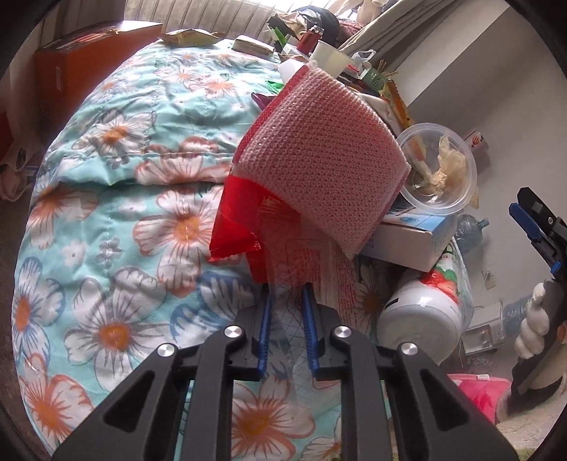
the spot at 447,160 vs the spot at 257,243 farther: the spot at 447,160
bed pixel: 117,199
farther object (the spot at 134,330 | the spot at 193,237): the spot at 193,237
